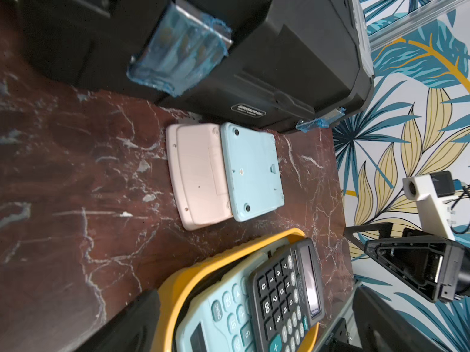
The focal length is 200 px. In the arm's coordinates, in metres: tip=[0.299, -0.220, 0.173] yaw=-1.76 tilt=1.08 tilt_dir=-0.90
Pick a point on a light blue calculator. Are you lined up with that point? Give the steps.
Light blue calculator: at (214, 333)
Going straight down, the gripper lands at: (125, 268)
Error right in the image ≈ 0.061 m
Error up in the image ≈ -0.053 m
Image right, in the arm's axes = (cos(yaw), sin(yaw)) = (cos(-1.76), sin(-1.76)) = (-0.188, -0.982)
Image up, in the arm's axes = (-sin(yaw), cos(yaw)) = (0.982, -0.188)
Move = error right × image right + error up × image up = 0.061 × (-0.188, -0.982) + (-0.053) × (0.982, -0.188) = (-0.064, -0.050) m
New position = tip + move = (0.299, -0.220) + (-0.064, -0.050) = (0.235, -0.270) m
Distance to move = √((-0.064)² + (-0.050)²) = 0.081 m
Lined up (within 0.02 m)? 0.081 ≥ 0.02, so no
